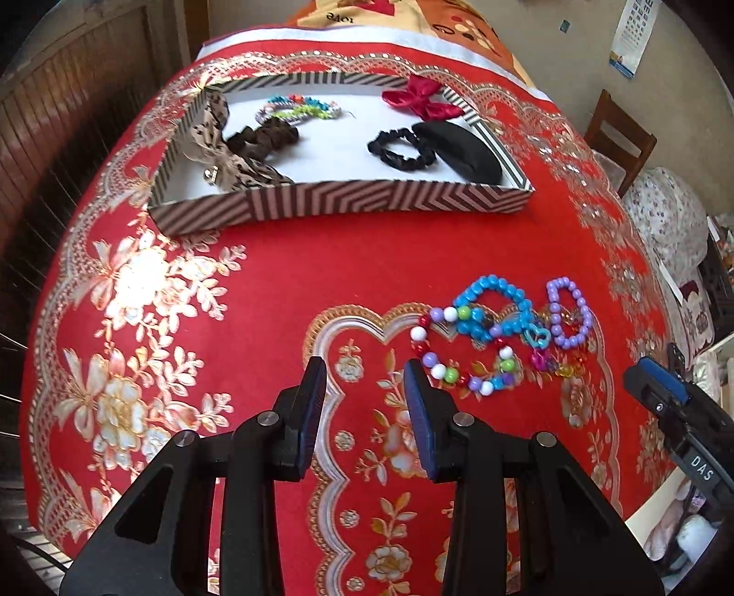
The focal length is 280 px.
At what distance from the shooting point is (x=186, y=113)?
202mm

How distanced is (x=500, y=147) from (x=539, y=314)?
0.18m

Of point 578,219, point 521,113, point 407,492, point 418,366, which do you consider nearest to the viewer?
point 418,366

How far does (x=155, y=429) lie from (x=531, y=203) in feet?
1.31

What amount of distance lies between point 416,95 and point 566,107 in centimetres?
90.1

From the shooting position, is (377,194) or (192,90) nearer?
(377,194)

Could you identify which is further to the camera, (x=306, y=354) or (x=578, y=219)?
(x=578, y=219)

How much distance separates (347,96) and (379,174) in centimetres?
16.8

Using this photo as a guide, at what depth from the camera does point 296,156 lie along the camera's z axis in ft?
0.77

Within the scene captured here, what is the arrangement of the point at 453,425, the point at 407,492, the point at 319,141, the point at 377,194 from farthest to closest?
the point at 319,141
the point at 377,194
the point at 407,492
the point at 453,425

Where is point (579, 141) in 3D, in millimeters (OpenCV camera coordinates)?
(436, -321, 378)

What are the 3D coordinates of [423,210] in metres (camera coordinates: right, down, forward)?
(0.051, -0.076, 0.227)

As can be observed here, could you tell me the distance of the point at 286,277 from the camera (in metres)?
0.18

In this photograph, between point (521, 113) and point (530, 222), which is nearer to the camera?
point (530, 222)

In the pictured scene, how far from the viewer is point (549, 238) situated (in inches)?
9.76

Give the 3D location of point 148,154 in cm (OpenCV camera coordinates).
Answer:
(-24.7, -16.8, 22.3)

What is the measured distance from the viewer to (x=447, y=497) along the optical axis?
0.14 m

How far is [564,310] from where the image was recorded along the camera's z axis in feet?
0.69

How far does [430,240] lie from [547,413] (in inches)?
6.55

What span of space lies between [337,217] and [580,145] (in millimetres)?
541

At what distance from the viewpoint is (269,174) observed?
19.2 centimetres

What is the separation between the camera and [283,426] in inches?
2.98

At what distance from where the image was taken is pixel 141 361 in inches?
5.69
